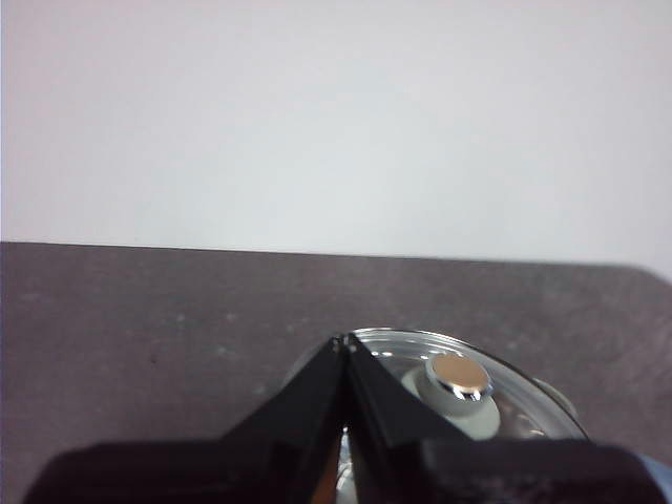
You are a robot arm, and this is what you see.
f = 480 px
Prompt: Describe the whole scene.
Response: A round, shiny metal dish sits on a dark brown surface, holding a pale, rounded object with a tan top. Dark gripper fingers reach in from the bottom of the view, and a bit of blue shows at the lower right. Behind the surface is a plain, pale background.

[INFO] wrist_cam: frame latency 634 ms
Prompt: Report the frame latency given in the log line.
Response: 634 ms

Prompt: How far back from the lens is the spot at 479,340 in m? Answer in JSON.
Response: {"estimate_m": 0.700}

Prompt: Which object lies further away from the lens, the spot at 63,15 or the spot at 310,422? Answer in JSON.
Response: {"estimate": "spot at 63,15"}

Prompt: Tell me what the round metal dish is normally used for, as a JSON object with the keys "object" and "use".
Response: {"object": "round metal dish", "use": "holding or serving food or small items"}

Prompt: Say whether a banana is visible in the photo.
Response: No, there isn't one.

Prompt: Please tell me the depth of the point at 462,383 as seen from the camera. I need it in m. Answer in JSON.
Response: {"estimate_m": 0.310}

